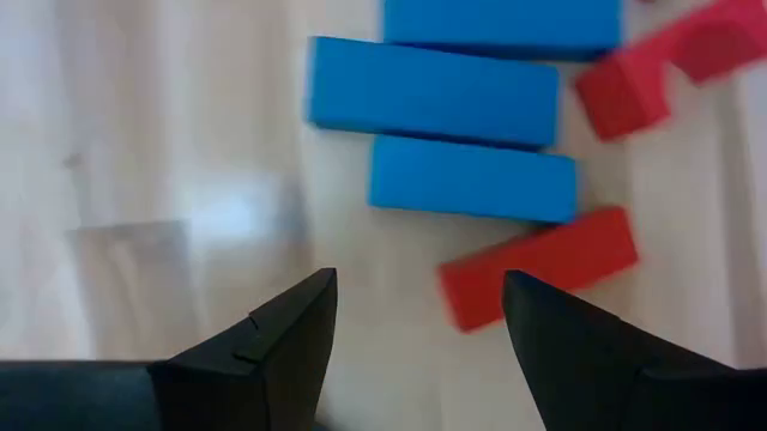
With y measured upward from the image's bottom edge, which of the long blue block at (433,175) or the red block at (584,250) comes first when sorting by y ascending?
the red block
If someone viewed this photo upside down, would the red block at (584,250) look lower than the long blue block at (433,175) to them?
no
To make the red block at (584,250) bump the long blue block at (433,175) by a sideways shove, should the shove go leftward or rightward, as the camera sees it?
leftward
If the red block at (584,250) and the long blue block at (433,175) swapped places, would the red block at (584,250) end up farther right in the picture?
no
